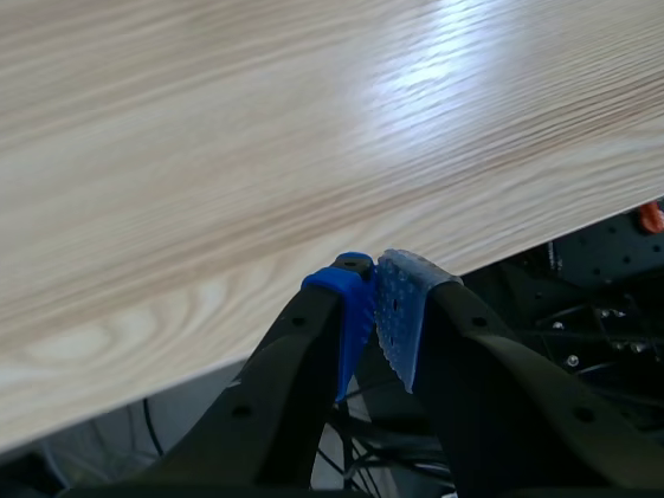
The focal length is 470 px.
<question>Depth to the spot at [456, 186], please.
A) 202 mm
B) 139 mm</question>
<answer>A) 202 mm</answer>
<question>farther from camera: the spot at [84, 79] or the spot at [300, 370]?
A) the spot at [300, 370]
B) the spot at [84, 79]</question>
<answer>B) the spot at [84, 79]</answer>
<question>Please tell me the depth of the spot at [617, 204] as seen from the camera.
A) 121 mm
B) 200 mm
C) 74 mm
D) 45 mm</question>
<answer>B) 200 mm</answer>
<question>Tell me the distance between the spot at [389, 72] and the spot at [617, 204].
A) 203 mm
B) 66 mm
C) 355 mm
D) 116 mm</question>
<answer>D) 116 mm</answer>
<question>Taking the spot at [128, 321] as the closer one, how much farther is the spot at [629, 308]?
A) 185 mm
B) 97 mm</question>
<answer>A) 185 mm</answer>
